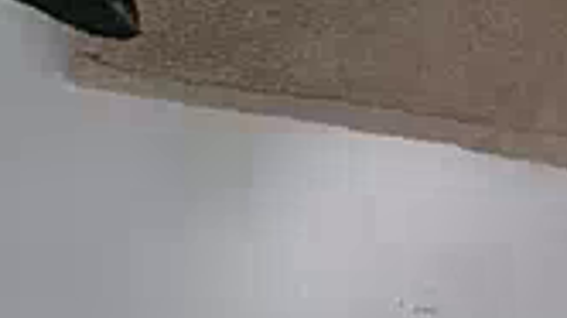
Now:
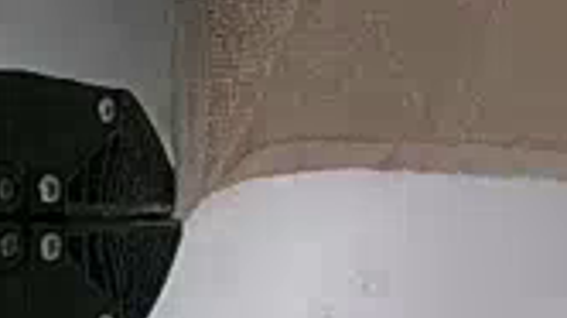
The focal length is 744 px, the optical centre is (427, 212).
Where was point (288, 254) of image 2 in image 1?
[401, 242]
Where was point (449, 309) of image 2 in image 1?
[540, 295]
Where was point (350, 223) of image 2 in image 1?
[461, 219]
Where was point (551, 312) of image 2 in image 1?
out of view
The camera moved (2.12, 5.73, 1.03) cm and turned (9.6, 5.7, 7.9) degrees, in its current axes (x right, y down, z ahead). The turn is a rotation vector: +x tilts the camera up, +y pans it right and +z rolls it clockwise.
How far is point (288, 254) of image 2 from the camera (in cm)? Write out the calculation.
In image 1: (401, 242)
Lens distortion: small
Corrected for the turn = (401, 242) rotated by (-9.6, -5.7, -7.9) degrees = (338, 378)
Shift in y = 378 - 254 = 124 px
Pixels from centre = 378 - 212 = 166 px
Depth = (focal length * move down - pixels from centre * move ahead) / shift = (744 * 5.73 - 166 * 1.03) / 124 = (4263.12 - 170.98) / 124 = 4092.14 / 124 = 33.0 cm
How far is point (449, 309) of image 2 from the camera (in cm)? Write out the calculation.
In image 1: (540, 295)
Lens distortion: small
Corrected for the turn = (540, 295) rotated by (-9.6, -5.7, -7.9) degrees = (487, 411)
Shift in y = 411 - 309 = 102 px
Pixels from centre = 411 - 212 = 199 px
Depth = (focal length * move down - pixels from centre * move ahead) / shift = (744 * 5.73 - 199 * 1.03) / 102 = (4263.12 - 204.97) / 102 = 4058.15 / 102 = 39.8 cm
